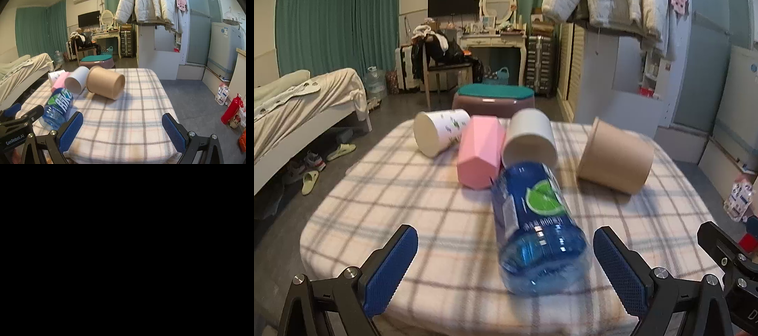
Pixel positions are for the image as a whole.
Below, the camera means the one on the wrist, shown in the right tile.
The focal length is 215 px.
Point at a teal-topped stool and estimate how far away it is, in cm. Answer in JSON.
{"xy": [494, 98], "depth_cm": 75.9}
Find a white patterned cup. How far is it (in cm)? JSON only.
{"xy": [440, 135], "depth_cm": 30.4}
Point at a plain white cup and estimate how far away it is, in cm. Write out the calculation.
Pixel: (530, 142)
Edges: (505, 137), (554, 139)
Apparent span = √((554 - 505)² + (139 - 137)²) = 49 px
Actual span ≈ 6.1 cm
Distance = focal length · actual span / apparent span = 215 · 6.1 / 49 = 26.8 cm
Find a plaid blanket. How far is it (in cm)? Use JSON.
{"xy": [408, 206], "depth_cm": 24.0}
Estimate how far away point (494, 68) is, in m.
2.383
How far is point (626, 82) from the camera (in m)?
1.176
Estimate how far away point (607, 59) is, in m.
1.016
